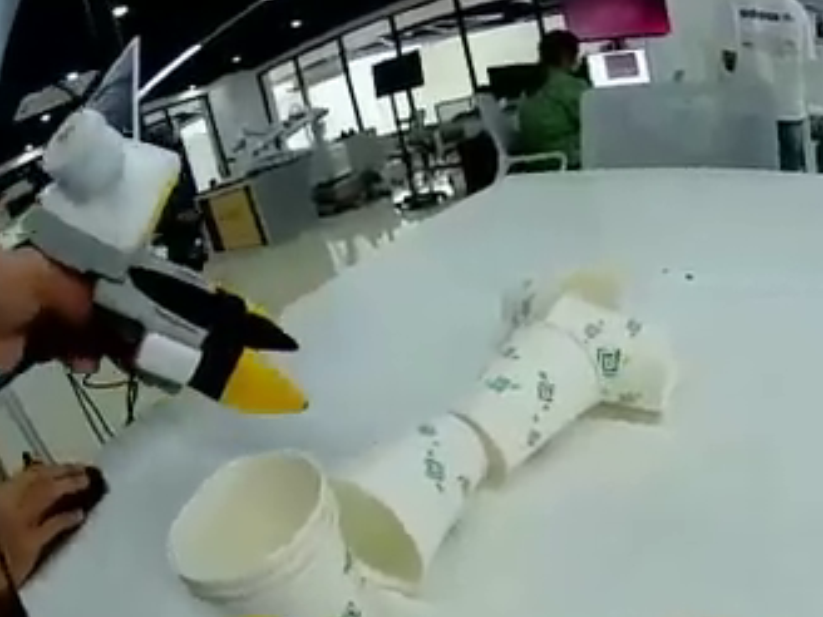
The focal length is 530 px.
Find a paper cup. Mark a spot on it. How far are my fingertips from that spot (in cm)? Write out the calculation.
Where the fingertips would meet: at (530, 592), depth: about 12.8 cm
Paper cup: at (402, 495), depth: about 24.3 cm
Ahead = object depth - fingertip depth = 24.3 - 12.8 = 11.5 cm
Right of the fingertips: about -5.1 cm
Down from the fingertips: about 0.0 cm
Distance = sqrt(ahead^2 + right^2 + down^2) = sqrt(11.5^2 + (-5.1)^2 + 0.0^2) = 12.6 cm
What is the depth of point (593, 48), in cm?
256.5
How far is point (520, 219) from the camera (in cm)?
82.9
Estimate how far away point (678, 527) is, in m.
0.262
